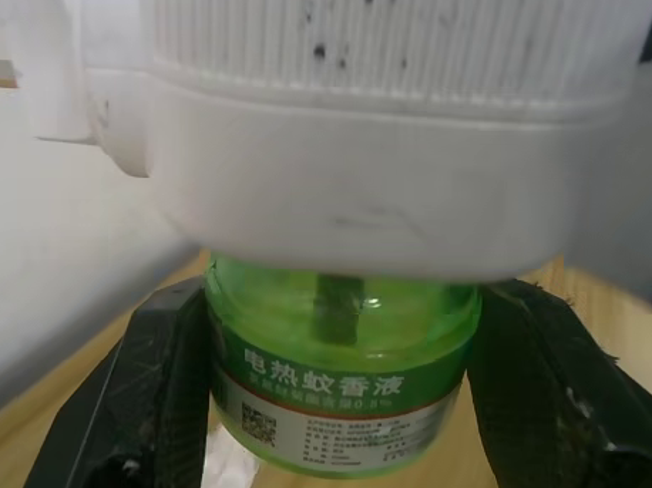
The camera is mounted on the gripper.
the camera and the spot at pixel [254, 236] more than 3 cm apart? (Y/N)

Y.

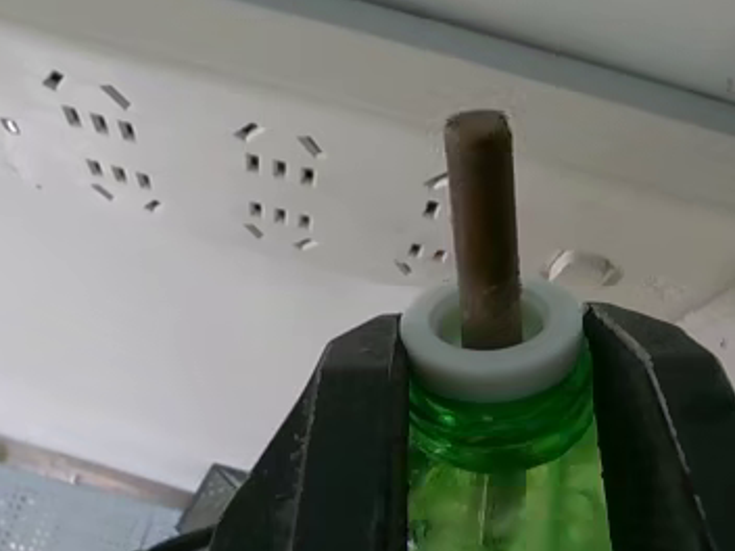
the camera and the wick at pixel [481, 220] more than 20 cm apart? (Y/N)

N.

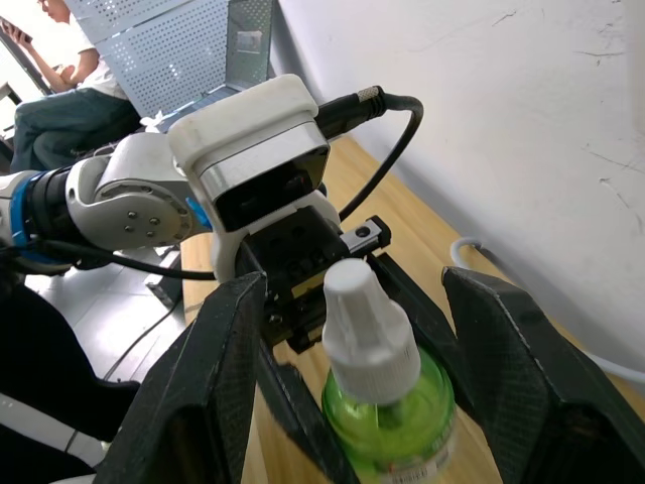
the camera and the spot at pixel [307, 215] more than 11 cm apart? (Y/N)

Y.

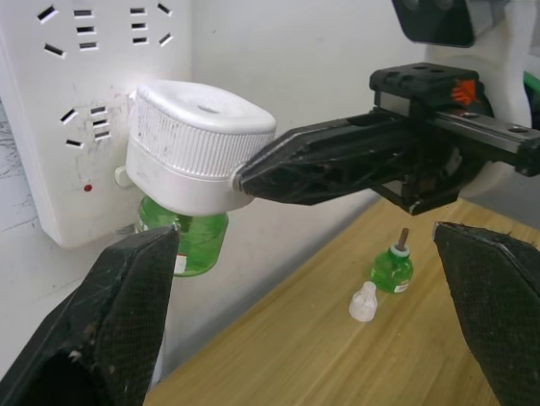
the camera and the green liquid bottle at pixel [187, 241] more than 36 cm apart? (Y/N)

N.

